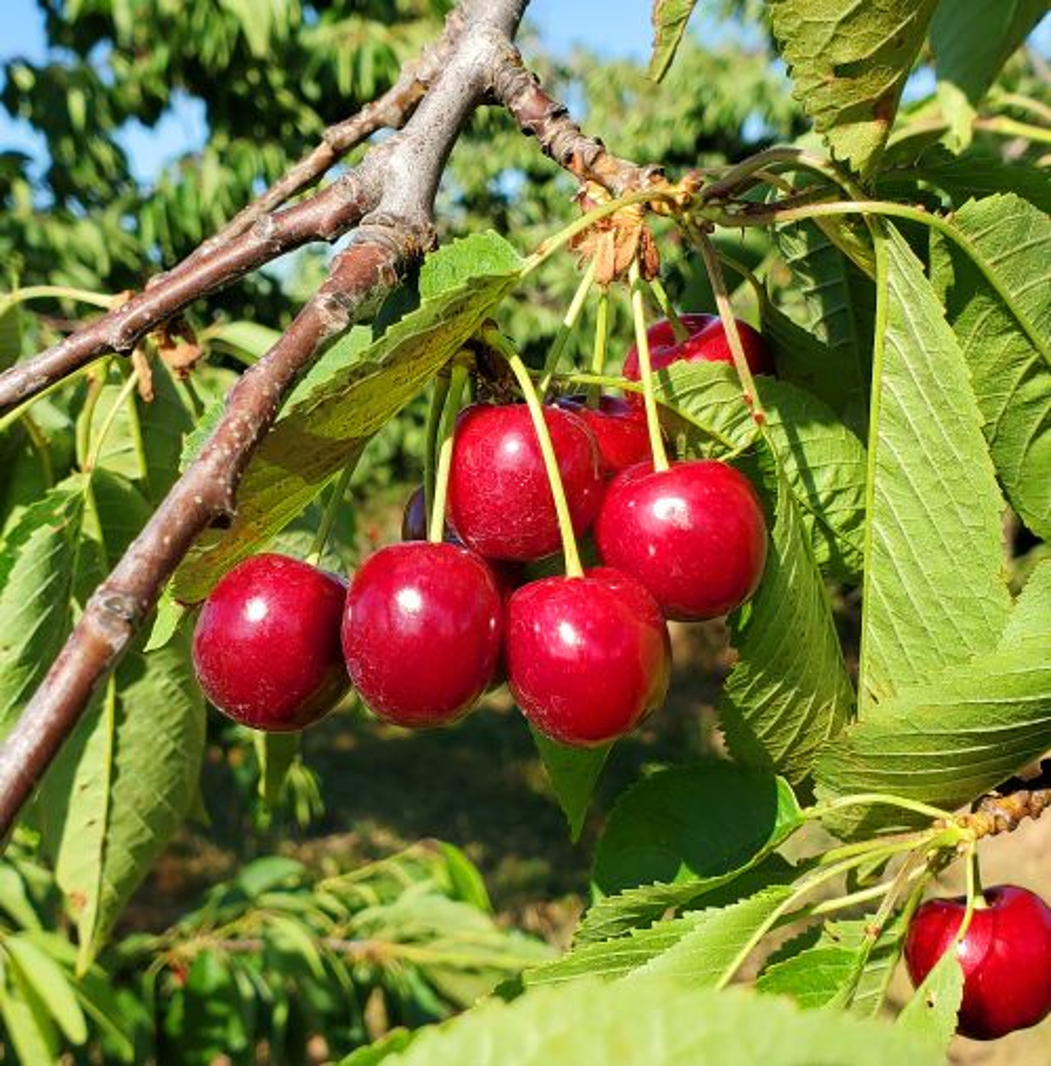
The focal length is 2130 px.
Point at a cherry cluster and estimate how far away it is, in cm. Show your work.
Pixel: (492, 585)
Endpoints: (211, 699), (749, 484)
Apparent size = √((749 − 211)² + (699 − 484)²) = 579 px
True size ≈ 7.5 cm
Depth = focal length × true size / apparent size = 2130 × 7.5 / 579 = 27.6 cm
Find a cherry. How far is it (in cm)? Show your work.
Pixel: (421, 631)
Endpoints: (413, 726), (429, 543)
Apparent size = √((429 − 413)² + (726 − 543)²) = 184 px
True size ≈ 2.3 cm
Depth = focal length × true size / apparent size = 2130 × 2.3 / 184 = 26.6 cm
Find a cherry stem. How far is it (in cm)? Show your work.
Pixel: (545, 446)
Endpoints: (495, 326), (583, 575)
Apparent size = √((583 − 495)² + (575 − 326)²) = 264 px
True size ≈ 3.4 cm
Depth = focal length × true size / apparent size = 2130 × 3.4 / 264 = 27.4 cm
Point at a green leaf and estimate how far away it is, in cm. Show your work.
Pixel: (923, 497)
Endpoints: (890, 228), (928, 678)
Apparent size = √((928 − 890)² + (678 − 228)²) = 452 px
True size ≈ 6.4 cm
Depth = focal length × true size / apparent size = 2130 × 6.4 / 452 = 30.2 cm
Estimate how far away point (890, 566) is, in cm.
30.6
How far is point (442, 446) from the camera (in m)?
0.281
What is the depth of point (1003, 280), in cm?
30.7
